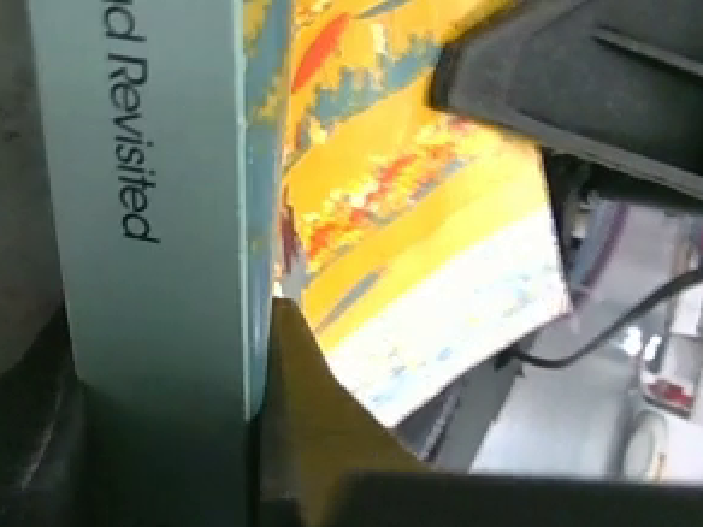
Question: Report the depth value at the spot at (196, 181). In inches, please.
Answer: 3 inches.

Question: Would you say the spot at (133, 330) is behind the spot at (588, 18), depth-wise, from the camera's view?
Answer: No.

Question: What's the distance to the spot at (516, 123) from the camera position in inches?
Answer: 7 inches.

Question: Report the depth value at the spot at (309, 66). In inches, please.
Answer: 6 inches.

